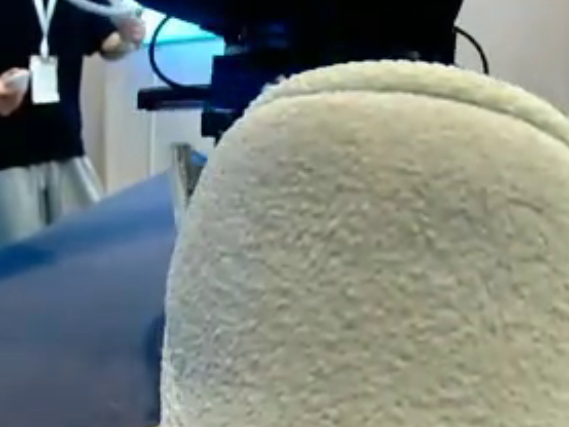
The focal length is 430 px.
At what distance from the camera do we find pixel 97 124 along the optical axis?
204.5 centimetres

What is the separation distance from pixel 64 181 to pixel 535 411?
126.4 centimetres

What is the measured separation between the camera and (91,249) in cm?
38.0

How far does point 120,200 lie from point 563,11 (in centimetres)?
166.6

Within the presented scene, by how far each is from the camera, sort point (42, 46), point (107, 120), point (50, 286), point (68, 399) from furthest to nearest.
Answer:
1. point (107, 120)
2. point (42, 46)
3. point (50, 286)
4. point (68, 399)

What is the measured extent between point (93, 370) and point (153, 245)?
205mm

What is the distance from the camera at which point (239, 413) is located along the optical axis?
4.9 centimetres

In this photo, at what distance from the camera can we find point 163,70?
1.83 meters

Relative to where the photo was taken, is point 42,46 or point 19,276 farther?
point 42,46

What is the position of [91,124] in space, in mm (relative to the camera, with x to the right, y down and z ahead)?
(-1007, -475, 2060)

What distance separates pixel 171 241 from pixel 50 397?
24.1 centimetres

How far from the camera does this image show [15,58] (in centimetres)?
90.7

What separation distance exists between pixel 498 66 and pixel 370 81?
179.6 centimetres

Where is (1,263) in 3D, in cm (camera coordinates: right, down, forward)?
(-26.8, 3.8, 34.1)

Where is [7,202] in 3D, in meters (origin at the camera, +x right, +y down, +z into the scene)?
(-0.733, -0.050, 0.971)

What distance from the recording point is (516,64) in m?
1.48

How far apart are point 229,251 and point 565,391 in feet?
0.16

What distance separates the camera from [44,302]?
10.57 inches

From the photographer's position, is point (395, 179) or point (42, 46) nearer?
point (395, 179)

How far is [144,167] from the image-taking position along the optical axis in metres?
1.96

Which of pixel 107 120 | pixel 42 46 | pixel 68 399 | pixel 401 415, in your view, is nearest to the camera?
pixel 401 415

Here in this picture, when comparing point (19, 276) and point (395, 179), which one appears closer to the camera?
point (395, 179)

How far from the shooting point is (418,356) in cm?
4.5
